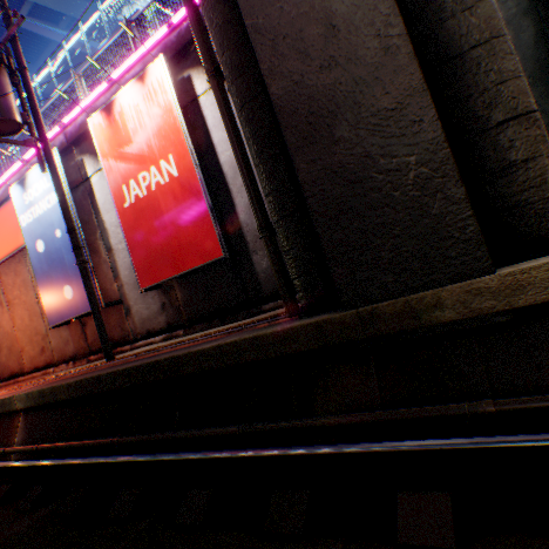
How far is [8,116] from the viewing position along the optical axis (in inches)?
298

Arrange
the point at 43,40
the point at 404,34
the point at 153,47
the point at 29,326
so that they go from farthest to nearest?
1. the point at 43,40
2. the point at 29,326
3. the point at 153,47
4. the point at 404,34

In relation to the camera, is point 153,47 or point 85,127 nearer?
point 153,47

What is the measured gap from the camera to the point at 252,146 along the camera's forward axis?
4.99 m

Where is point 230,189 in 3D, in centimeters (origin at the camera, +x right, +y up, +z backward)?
(-97, 184, -798)

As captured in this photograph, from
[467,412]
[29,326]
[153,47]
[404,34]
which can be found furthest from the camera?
[29,326]

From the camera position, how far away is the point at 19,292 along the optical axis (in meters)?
12.6

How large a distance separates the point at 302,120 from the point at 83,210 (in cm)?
843

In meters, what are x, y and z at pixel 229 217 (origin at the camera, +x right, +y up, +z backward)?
(-1.00, 1.25, -8.07)

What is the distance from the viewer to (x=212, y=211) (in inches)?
294

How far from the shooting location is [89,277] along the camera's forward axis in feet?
27.9

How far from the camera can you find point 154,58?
24.7 feet

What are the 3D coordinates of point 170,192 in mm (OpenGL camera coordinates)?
(-2242, 1756, -7876)

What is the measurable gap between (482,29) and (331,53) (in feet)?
4.69

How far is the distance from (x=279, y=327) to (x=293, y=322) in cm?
23

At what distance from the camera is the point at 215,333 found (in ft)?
21.9

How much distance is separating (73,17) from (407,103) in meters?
41.2

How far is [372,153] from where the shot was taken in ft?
12.7

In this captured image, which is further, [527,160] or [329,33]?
[329,33]

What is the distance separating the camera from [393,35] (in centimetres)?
362

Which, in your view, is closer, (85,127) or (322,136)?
(322,136)

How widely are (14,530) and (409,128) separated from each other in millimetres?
6200

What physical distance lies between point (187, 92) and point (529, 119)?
6.73m
